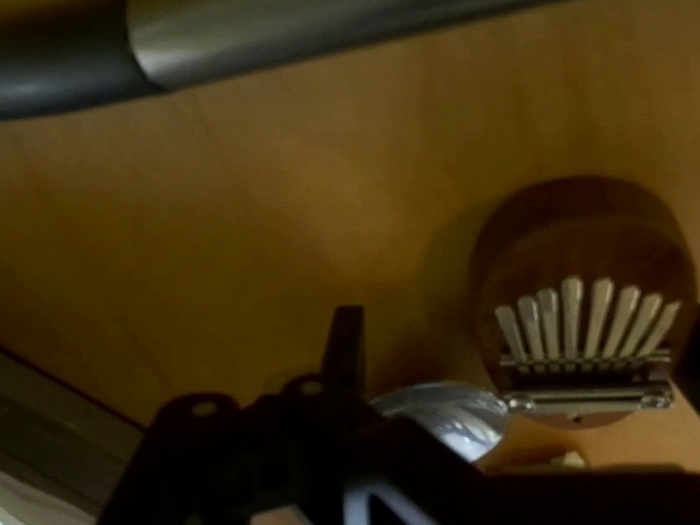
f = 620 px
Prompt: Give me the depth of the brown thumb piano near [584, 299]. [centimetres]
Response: 12.8 centimetres

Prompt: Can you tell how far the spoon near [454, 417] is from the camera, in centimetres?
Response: 16.1 centimetres

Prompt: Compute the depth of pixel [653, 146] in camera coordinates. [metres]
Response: 0.128 metres

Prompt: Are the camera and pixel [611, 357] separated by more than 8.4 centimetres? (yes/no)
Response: Yes

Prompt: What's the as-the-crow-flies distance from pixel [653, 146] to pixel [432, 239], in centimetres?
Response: 5.3 centimetres

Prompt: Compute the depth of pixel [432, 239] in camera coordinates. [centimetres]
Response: 14.9 centimetres

